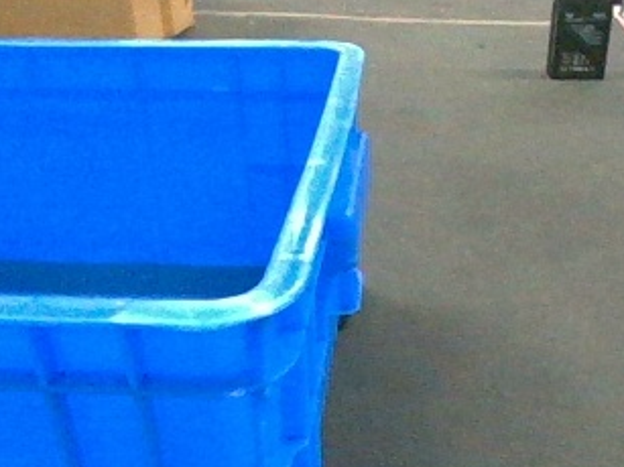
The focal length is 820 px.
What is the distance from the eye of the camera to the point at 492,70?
3.826ft

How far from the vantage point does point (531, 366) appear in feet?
1.629

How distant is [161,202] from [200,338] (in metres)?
0.348

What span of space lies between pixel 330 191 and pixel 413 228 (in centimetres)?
38.2

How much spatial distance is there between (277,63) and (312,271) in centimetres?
28.4

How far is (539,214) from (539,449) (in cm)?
33.4

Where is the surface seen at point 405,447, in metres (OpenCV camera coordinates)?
(0.051, 0.117, 0.431)

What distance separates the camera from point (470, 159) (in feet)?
2.789

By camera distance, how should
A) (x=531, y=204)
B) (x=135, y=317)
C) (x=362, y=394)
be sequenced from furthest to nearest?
(x=531, y=204) → (x=362, y=394) → (x=135, y=317)

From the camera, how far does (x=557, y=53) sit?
109.8 cm

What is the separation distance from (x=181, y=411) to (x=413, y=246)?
42.3cm

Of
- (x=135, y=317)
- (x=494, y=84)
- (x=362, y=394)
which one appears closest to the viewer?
(x=135, y=317)

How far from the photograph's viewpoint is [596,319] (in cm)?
54.7

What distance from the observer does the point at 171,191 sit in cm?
57.5

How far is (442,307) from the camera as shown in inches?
22.42

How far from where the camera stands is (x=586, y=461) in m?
0.412

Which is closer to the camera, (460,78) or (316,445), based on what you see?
(316,445)

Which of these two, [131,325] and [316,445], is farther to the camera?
[316,445]

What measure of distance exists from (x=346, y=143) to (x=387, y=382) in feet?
0.555

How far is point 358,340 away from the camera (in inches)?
20.97

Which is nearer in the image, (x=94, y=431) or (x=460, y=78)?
(x=94, y=431)

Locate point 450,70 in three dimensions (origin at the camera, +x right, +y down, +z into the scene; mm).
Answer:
(197, -231, 1171)

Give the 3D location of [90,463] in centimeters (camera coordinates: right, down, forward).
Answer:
(-7.5, 7.8, 27.6)
